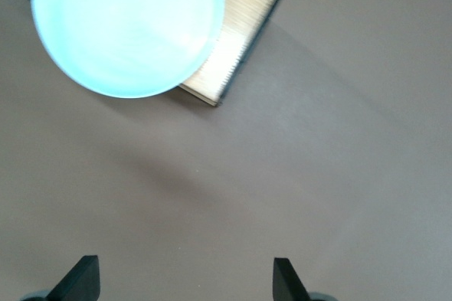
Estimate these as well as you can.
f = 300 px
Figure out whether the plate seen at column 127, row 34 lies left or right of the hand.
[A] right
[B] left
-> B
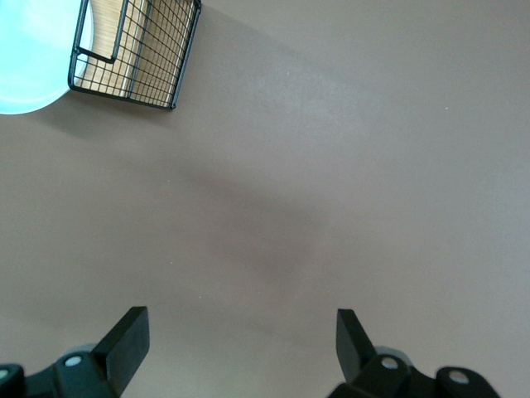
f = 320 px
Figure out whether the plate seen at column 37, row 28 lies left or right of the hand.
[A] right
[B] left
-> B
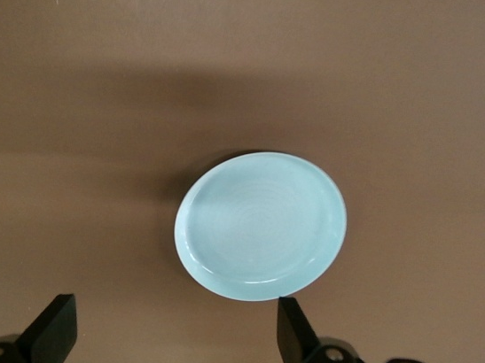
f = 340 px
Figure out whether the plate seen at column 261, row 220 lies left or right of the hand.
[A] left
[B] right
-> B
